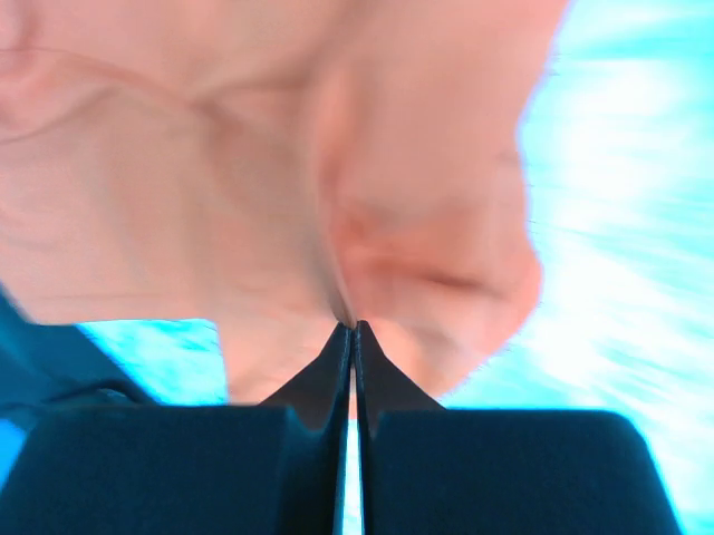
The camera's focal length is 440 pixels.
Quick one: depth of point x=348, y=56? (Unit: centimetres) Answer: around 15.5 centimetres
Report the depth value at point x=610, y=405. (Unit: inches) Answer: around 10.4 inches
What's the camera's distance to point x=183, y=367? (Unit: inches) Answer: around 10.5 inches
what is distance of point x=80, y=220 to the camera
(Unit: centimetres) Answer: around 20.4 centimetres
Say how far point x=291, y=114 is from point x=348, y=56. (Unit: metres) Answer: around 0.030 metres
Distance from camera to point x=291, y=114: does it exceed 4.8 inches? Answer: yes
